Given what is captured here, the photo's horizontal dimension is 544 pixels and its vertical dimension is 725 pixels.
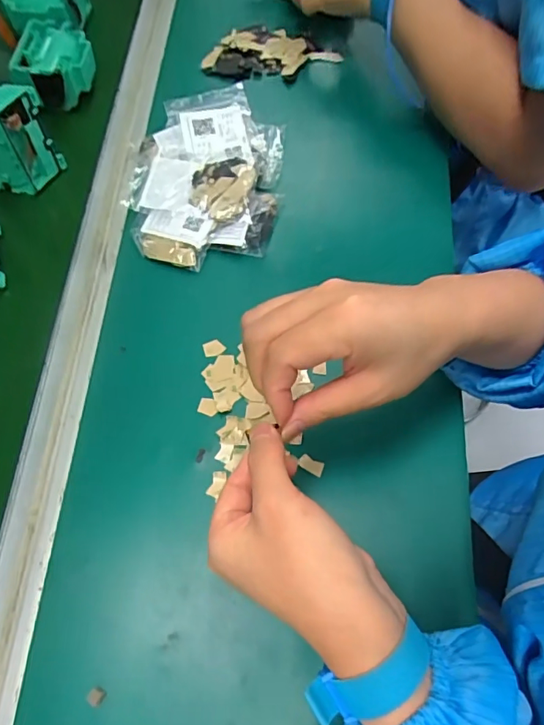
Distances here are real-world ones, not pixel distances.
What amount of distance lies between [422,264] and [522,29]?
0.231m

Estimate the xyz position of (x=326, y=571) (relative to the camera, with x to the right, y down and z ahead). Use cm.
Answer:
(2.6, 9.7, 20.1)

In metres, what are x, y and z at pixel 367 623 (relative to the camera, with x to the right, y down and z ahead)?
(0.044, 0.119, 0.192)

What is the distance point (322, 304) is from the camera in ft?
0.855

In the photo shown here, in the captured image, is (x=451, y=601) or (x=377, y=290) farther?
(x=451, y=601)

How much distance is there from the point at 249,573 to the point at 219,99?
0.475 metres

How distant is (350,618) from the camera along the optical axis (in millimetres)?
193

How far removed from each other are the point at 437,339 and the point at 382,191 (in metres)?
0.311

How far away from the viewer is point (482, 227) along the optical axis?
616 mm

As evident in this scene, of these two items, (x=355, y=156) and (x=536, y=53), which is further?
(x=355, y=156)

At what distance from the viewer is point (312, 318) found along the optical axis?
25.9 centimetres

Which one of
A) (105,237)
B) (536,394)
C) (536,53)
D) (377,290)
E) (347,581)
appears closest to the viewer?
(347,581)

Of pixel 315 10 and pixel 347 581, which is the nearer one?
pixel 347 581

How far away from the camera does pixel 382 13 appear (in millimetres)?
527

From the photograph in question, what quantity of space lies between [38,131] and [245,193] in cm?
19.2

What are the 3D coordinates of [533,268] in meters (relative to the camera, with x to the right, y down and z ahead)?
(0.182, -0.058, 0.344)

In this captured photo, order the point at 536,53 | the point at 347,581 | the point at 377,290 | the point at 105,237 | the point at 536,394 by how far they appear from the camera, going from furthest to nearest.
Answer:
the point at 105,237 → the point at 536,53 → the point at 536,394 → the point at 377,290 → the point at 347,581

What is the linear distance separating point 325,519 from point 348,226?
400mm

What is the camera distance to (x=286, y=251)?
496 millimetres

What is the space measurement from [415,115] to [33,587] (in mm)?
550

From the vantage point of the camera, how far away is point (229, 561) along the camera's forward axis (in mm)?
227

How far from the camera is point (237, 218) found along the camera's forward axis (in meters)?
0.469

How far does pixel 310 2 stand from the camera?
0.581m
